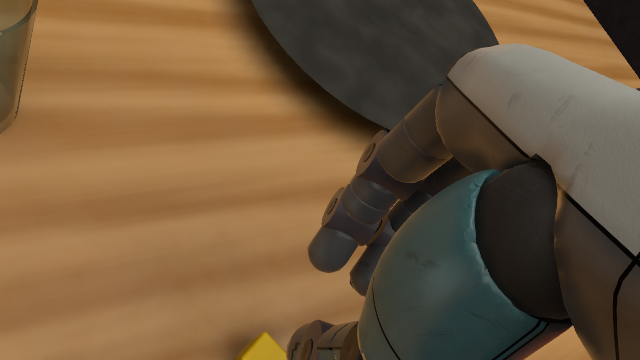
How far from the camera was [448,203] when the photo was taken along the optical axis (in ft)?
0.336

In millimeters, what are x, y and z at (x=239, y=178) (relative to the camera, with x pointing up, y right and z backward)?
(1, -56, -353)

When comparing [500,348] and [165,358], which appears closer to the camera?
[500,348]

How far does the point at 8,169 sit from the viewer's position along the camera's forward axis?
0.280m

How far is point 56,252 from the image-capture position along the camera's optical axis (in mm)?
272

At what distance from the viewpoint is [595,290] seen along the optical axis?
0.075 m

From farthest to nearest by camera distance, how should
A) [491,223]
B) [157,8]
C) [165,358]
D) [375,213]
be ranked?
[157,8] > [165,358] > [375,213] > [491,223]

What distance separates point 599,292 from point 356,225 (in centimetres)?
14.1

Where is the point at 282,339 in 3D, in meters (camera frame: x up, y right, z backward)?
(-0.097, -0.023, -0.310)

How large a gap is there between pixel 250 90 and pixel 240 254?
0.140 metres

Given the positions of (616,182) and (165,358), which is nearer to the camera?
(616,182)

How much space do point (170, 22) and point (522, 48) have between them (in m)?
0.320

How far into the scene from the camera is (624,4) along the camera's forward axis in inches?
44.70

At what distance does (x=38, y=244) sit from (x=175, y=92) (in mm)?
142

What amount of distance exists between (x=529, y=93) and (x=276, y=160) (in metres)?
0.280

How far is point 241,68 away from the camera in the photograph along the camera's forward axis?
40.6 centimetres

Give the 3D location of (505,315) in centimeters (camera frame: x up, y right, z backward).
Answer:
(-2.5, 3.4, -9.4)

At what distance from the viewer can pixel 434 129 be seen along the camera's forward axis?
166mm

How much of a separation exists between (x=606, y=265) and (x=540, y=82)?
1.90 inches

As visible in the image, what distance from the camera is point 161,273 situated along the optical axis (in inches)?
11.56

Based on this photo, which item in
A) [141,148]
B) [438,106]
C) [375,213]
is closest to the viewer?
[438,106]

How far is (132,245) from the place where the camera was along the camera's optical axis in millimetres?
293
